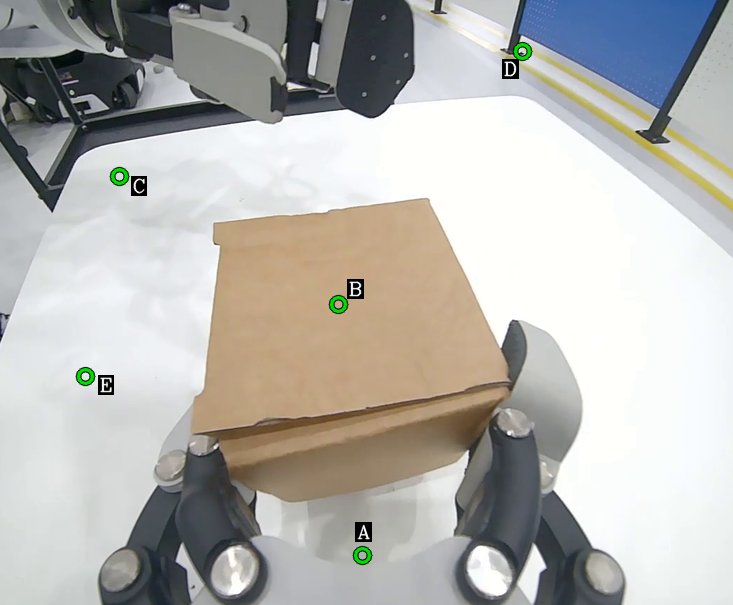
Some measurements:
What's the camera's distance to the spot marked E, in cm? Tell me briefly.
About 21.6 centimeters.
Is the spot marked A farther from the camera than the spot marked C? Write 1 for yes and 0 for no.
0
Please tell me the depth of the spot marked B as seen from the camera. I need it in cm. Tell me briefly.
10.7 centimeters, roughly.
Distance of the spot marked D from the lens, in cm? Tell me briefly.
Depth: 267.4 centimeters.
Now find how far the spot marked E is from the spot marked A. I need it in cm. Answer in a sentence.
I'd say 20.2 centimeters.
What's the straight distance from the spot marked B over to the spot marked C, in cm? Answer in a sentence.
That's roughly 38.1 centimeters.
